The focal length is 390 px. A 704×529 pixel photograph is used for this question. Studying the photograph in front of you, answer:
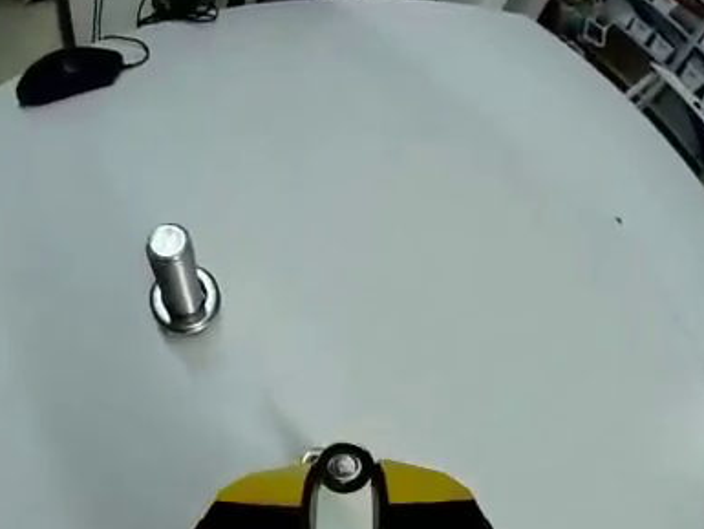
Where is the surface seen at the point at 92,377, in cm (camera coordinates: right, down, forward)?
(-13.2, 5.6, 15.8)

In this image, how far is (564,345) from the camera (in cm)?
24.6

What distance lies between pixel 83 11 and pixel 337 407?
198.7 centimetres

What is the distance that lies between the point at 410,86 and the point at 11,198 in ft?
1.227

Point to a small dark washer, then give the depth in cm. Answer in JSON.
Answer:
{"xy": [344, 449], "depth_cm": 12.2}

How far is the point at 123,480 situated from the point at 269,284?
13.2 centimetres

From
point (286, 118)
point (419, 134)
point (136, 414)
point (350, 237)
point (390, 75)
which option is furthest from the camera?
point (390, 75)

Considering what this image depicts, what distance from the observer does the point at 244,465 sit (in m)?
0.159

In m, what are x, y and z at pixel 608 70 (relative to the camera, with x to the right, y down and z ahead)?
(3.105, -2.396, 3.479)

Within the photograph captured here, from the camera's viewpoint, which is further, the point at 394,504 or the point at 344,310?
the point at 344,310

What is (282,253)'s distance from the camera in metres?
0.226

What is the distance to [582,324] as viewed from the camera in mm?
261

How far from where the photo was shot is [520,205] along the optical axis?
31.1cm

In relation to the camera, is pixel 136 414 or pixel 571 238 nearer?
pixel 136 414

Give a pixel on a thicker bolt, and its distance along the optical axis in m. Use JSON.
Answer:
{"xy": [176, 277], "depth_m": 0.147}

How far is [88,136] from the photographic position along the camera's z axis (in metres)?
0.239

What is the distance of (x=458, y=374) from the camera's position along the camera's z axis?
0.213 metres

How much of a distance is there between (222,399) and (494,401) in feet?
0.506

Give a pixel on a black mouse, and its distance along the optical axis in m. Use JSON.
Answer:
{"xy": [66, 68], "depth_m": 0.242}

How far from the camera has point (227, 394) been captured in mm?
175

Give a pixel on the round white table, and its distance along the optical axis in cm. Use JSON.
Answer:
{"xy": [487, 187], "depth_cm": 31.0}
